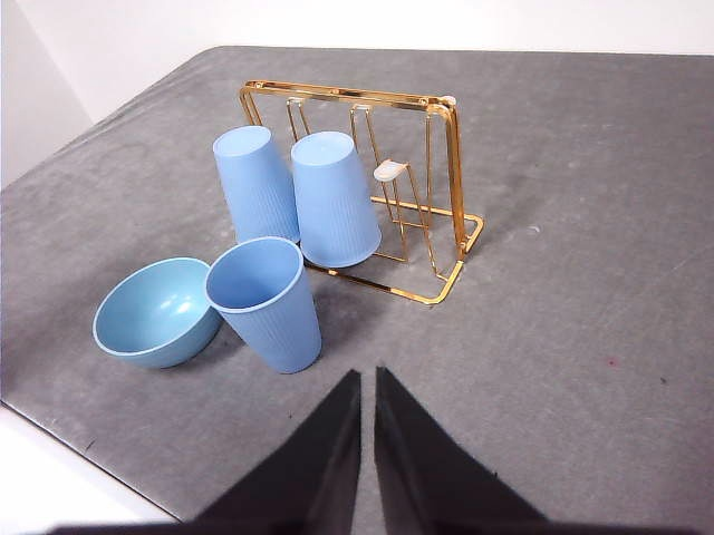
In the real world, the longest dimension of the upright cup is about 12.1 centimetres.
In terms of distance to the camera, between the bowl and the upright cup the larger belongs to the bowl.
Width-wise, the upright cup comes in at 7.0 centimetres.
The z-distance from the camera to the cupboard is 42.8 centimetres.
